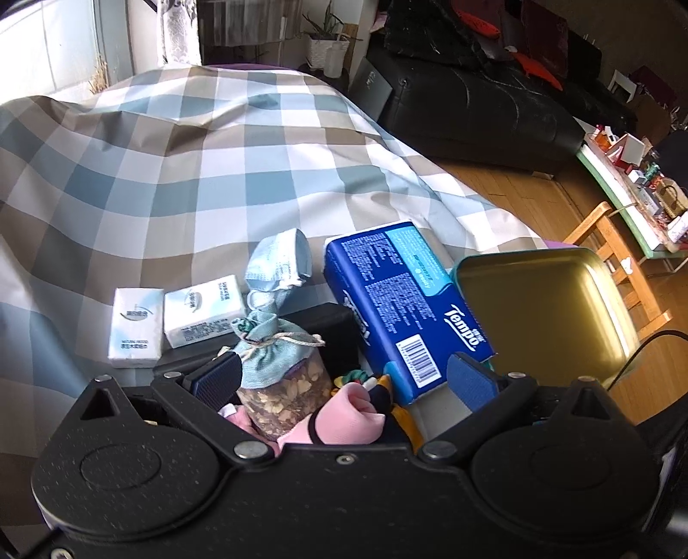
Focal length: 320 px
Out of the gold tin tray near (x=546, y=310) and the blue Tempo tissue pack near (x=400, y=301), which one is the farther away?
the gold tin tray
Please determine whether the black box near (x=331, y=331) is closer to the camera than the checked cloth near (x=194, y=172).
yes
Need to know if the navy-and-yellow sock near (x=400, y=413) is further from the camera than the sachet bag near (x=280, y=379).
yes
Tell me: the surface at (x=499, y=249) or the surface at (x=446, y=340), which is nearer the camera?
the surface at (x=446, y=340)
How far from the camera would you say the blue face mask near (x=280, y=262) is in cm?
24.5 cm
Give me the depth of the surface at (x=389, y=193). Answer in cm.
40.9 cm
